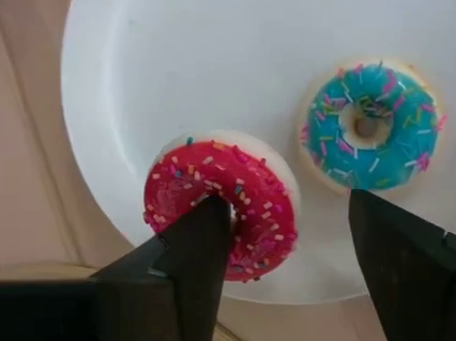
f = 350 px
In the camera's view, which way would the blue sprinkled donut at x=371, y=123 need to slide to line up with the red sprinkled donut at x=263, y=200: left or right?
left
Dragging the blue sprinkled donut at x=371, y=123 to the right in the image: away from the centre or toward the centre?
away from the centre
